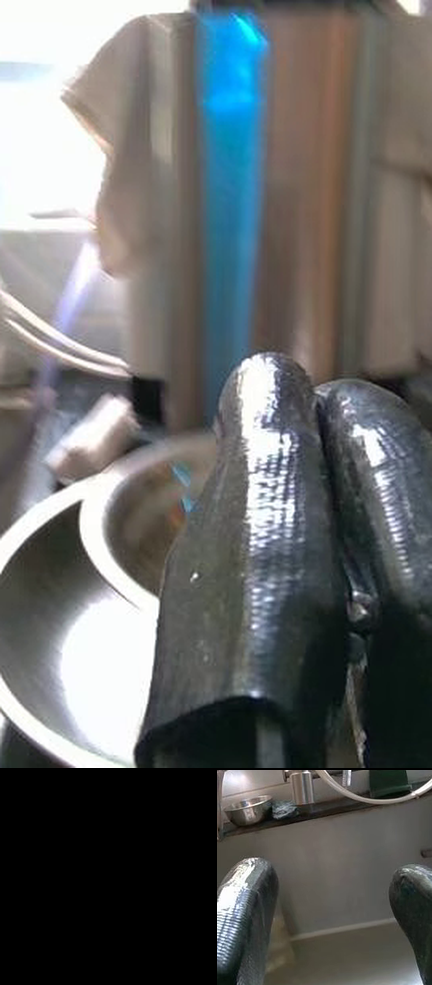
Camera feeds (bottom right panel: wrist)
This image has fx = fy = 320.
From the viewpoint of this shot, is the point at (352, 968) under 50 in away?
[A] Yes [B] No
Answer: [A]
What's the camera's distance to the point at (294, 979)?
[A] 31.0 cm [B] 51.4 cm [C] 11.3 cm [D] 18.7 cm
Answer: [B]
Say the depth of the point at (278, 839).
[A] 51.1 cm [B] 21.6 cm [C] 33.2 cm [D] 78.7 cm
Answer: [A]
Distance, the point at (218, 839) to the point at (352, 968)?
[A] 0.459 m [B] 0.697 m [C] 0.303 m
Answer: [C]
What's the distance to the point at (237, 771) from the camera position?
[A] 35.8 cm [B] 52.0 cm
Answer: [B]
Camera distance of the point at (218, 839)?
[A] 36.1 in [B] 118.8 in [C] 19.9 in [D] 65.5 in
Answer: [C]
